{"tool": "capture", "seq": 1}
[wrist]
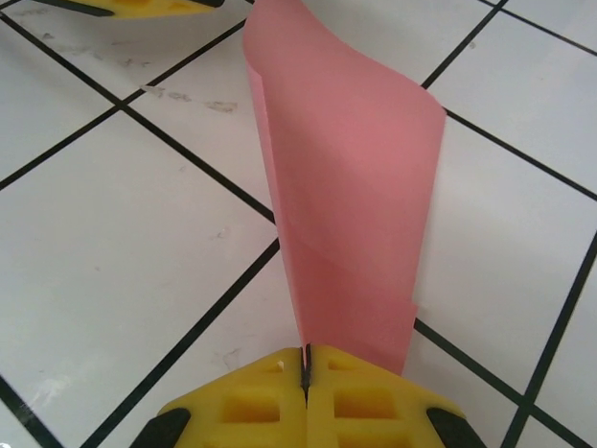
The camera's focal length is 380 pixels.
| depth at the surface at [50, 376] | 0.12 m. |
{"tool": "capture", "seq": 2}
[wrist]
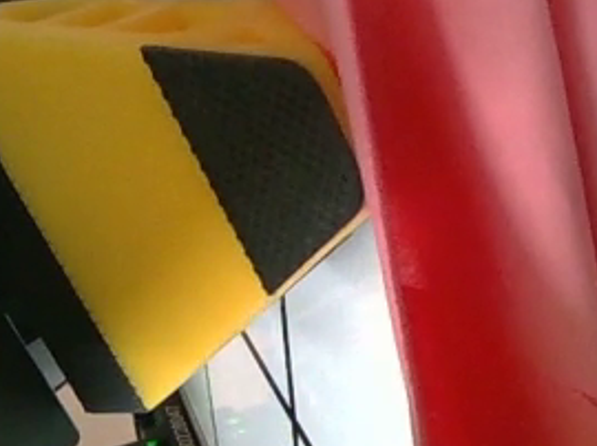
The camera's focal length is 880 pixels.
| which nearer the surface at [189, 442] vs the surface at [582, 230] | The surface at [582, 230]. |
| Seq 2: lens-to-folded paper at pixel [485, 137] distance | 0.07 m. |
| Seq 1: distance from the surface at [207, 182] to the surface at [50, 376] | 0.09 m. |
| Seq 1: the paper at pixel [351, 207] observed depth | 0.15 m. |
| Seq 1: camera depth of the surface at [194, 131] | 0.17 m. |
